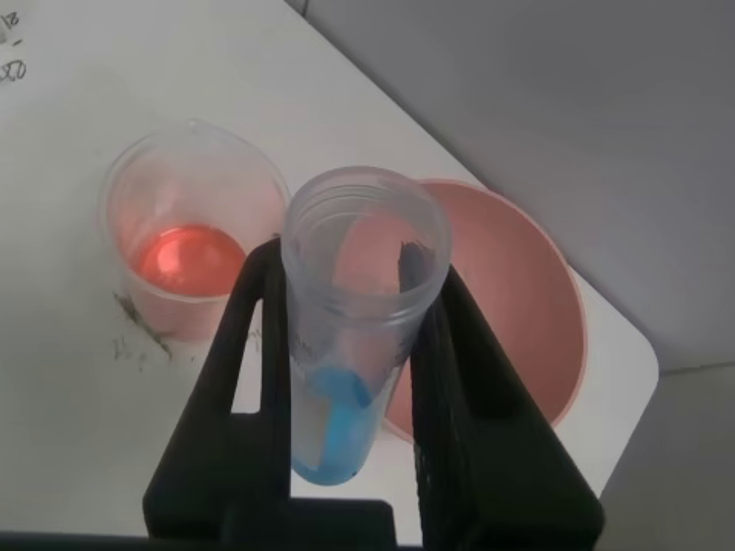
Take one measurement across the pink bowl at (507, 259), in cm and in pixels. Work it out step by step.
Physical span ≈ 12.5 cm
Edges: (462, 183), (579, 382)
Span in pixels = √((579 - 462)² + (382 - 183)²) = 231 px
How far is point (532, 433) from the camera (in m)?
0.076
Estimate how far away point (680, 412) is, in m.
0.380
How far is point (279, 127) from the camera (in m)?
0.351
